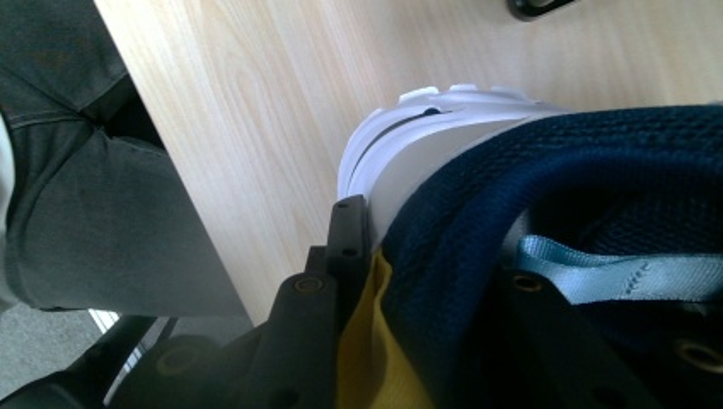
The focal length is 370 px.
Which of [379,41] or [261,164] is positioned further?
[261,164]

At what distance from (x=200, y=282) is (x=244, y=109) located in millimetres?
193

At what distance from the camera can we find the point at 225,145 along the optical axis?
25.9 centimetres

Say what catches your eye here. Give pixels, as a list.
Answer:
- navy sneaker (546, 161)

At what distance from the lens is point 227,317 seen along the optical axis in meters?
0.380

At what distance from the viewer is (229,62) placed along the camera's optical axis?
24.5 cm

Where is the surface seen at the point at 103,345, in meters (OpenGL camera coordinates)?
(-0.313, -0.172, -0.447)

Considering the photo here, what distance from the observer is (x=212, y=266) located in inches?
13.97

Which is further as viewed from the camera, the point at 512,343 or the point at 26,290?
the point at 26,290

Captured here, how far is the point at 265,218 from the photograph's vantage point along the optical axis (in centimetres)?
27.0

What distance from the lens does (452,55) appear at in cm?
22.9

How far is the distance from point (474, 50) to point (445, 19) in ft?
0.084

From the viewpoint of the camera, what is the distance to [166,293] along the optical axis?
36.6 cm

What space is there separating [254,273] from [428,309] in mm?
235

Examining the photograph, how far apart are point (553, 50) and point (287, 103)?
169 millimetres

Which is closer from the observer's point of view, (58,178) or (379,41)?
(379,41)

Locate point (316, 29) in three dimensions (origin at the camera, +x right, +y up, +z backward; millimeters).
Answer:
(-28, 110, -234)

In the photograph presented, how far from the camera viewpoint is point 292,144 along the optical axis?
0.254 metres
